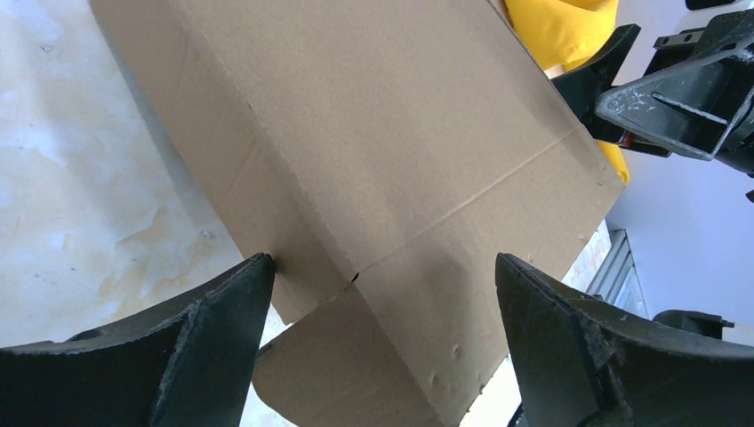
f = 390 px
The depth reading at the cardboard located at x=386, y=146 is 15.8 centimeters.
